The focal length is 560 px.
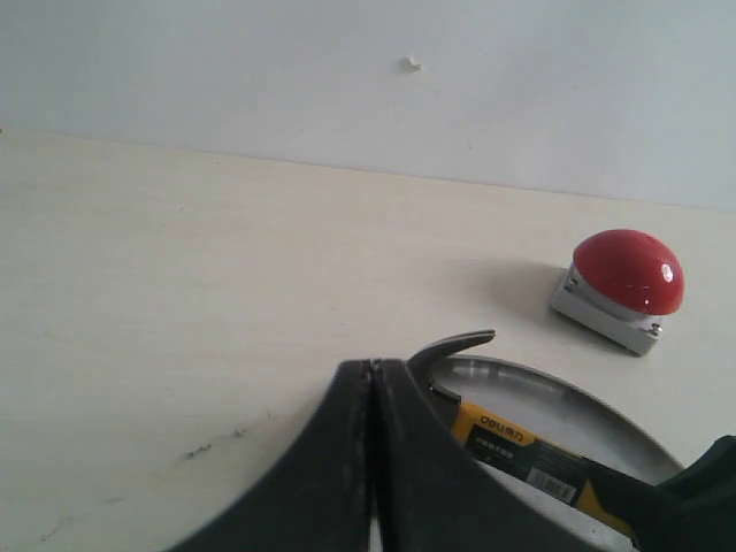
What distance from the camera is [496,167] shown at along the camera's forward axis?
66.5 centimetres

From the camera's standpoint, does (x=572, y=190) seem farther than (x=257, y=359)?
Yes

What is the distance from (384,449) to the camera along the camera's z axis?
8.5cm

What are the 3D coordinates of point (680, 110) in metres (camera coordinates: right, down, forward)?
(0.352, -0.156, 0.640)

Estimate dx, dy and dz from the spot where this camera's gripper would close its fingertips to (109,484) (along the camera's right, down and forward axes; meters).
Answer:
(-0.138, 0.092, 0.184)

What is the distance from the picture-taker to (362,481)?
0.07m

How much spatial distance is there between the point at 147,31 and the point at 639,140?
541 millimetres

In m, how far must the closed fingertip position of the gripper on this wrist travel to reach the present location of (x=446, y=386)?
0.28

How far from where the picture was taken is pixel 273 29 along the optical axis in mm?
547

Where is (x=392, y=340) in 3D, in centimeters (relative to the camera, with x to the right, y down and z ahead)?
(2.0, 6.9, 43.0)

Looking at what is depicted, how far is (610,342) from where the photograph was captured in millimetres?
476

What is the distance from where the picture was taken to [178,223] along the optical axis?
505mm

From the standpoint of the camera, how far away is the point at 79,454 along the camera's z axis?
0.31 metres

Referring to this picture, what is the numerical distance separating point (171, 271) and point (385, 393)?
0.39 meters

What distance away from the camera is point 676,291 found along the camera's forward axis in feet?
1.50

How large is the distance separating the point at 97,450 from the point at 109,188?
0.29m

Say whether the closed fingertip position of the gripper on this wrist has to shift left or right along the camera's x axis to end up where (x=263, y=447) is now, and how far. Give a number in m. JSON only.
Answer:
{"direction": "left", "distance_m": 0.062}

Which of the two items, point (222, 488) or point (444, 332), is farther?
point (444, 332)

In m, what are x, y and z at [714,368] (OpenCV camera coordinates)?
(0.287, 0.097, 0.471)

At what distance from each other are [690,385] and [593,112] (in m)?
0.32

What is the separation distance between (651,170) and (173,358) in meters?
0.59

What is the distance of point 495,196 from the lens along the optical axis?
2.158 feet

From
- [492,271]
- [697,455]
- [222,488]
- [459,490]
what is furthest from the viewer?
[492,271]

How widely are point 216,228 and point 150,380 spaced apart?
18.0cm

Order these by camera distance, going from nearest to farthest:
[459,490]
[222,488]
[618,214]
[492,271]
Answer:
[459,490], [222,488], [492,271], [618,214]

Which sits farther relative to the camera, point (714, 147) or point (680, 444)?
point (714, 147)

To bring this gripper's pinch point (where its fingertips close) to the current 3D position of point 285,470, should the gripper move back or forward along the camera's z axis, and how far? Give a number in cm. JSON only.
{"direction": "back", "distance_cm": 4.4}
